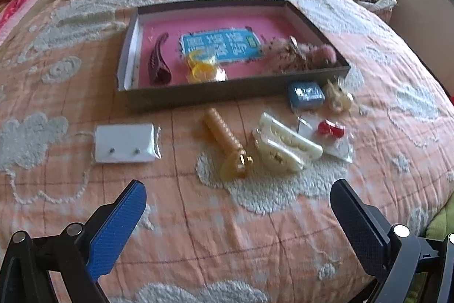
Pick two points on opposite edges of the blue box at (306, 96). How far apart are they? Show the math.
Actual size ≈ 3.6 cm
Edges: (304, 81), (308, 110)
Size in the image = √((308 − 304)² + (110 − 81)²) = 29 px
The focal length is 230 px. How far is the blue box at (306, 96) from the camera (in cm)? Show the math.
Depth = focal length × actual size ÷ size in the image = 230 × 3.6 ÷ 29 = 28.6 cm
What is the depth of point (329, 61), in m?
0.295
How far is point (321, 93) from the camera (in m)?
0.271
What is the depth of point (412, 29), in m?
1.256
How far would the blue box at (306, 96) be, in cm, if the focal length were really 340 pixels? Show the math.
Depth = focal length × actual size ÷ size in the image = 340 × 3.6 ÷ 29 = 42.2 cm
